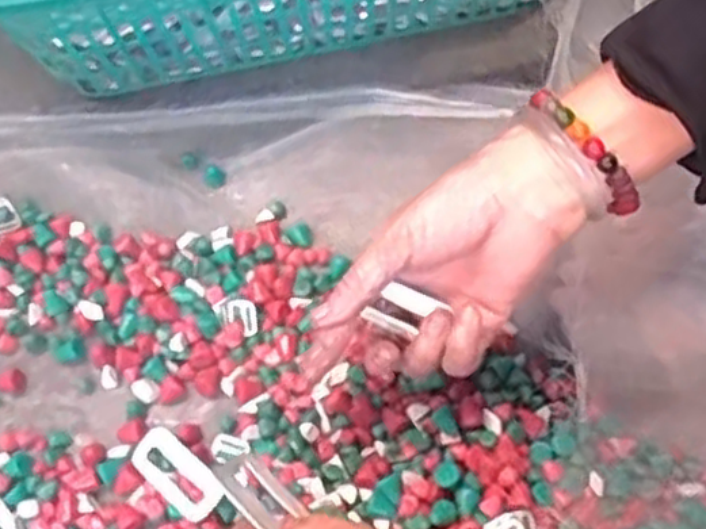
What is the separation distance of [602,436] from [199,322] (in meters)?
0.249

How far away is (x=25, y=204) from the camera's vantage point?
611 mm

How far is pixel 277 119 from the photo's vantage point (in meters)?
0.630

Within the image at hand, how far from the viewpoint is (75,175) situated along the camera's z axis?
23.73 inches

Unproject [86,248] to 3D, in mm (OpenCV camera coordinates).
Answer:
(-172, -11, 596)

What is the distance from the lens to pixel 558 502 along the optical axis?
0.505 meters

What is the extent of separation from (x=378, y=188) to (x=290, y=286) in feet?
0.285

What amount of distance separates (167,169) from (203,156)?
2.7 cm

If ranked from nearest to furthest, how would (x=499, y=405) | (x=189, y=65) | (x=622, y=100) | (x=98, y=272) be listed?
(x=622, y=100), (x=499, y=405), (x=98, y=272), (x=189, y=65)

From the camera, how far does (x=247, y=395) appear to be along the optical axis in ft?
1.820

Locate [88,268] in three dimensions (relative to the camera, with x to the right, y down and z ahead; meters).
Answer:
(-0.168, 0.002, 0.589)

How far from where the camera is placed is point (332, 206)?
608 mm

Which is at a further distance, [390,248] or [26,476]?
[26,476]

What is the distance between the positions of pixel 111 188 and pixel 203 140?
7.3cm

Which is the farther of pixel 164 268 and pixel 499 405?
pixel 164 268

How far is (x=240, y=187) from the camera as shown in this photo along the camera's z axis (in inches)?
24.45

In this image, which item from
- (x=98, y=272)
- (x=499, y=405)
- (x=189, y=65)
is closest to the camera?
(x=499, y=405)

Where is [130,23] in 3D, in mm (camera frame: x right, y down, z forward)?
(-141, -153, 581)

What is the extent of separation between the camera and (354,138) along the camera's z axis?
0.605 metres

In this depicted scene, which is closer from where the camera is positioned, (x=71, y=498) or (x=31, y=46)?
(x=71, y=498)

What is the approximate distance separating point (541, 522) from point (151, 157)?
13.50 inches

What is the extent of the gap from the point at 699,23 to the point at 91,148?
394mm

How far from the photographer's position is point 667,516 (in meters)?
0.504
